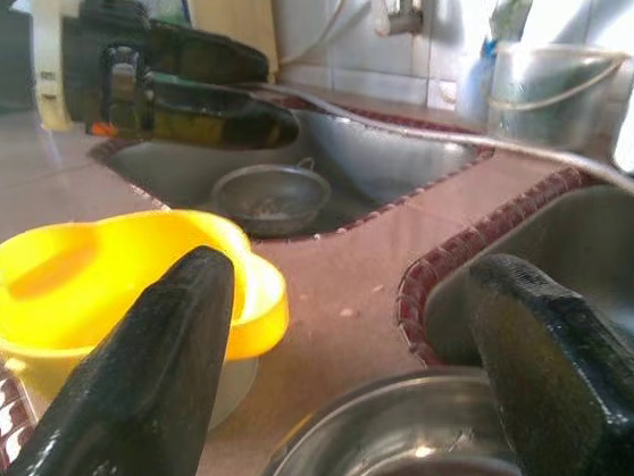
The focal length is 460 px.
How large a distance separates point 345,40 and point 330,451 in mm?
695

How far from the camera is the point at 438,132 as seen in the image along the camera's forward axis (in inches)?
21.70

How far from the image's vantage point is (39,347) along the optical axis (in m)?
0.19

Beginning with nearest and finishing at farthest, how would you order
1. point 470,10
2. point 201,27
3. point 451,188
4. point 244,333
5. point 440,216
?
point 244,333 < point 440,216 < point 451,188 < point 470,10 < point 201,27

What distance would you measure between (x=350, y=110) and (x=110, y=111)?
51.4cm

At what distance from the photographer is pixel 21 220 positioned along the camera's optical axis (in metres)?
0.42

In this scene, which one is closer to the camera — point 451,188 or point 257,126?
point 257,126

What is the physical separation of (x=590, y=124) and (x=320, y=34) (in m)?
0.48

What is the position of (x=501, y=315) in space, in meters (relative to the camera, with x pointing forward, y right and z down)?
(0.085, 0.035, 0.014)

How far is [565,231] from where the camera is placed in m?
0.42

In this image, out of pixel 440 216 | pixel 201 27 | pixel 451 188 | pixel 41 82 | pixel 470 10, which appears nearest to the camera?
pixel 41 82

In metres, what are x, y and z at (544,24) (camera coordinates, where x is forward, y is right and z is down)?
(0.512, 0.256, -0.240)

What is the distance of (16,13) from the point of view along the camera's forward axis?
18.8 cm

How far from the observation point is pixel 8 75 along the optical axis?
194mm

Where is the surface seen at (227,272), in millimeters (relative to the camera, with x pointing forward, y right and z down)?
(99, -19, 7)

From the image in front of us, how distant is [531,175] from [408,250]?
0.18 meters

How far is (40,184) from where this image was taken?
19.97 inches

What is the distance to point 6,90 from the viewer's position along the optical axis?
197 millimetres

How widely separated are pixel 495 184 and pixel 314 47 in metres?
0.50

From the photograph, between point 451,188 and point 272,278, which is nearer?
point 272,278

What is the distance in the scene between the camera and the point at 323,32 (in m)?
0.76

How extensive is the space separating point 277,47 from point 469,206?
0.61 metres

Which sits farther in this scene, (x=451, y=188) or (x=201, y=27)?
(x=201, y=27)
